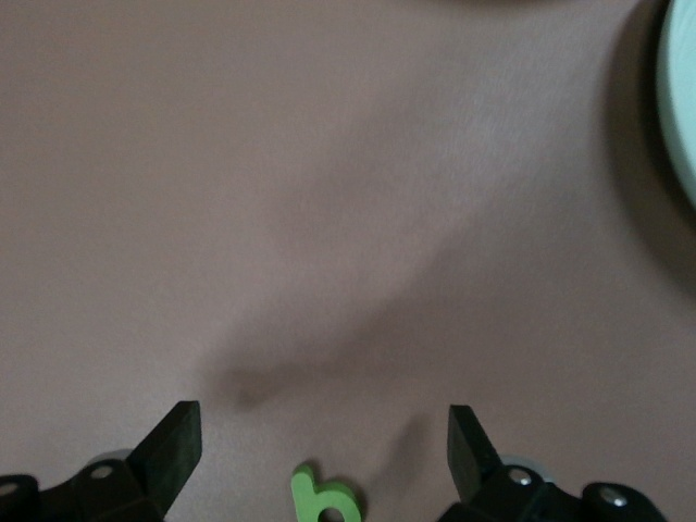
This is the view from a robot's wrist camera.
### What's the move from fingertips to the green letter, per gripper axis? No need to be exact.
Shift 1 centimetre to the left, 3 centimetres down and 0 centimetres forward.

### State the lateral offset of the round pale green plate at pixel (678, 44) with respect to the gripper tips. No need to be exact.
14 centimetres to the right or so.

### Depth to the round pale green plate, please. No need to be exact.
Approximately 16 centimetres.

### Vertically, in the tool's frame, how far is it from the tool tip's line to the round pale green plate? No need to be exact.
The round pale green plate is 15 centimetres up.

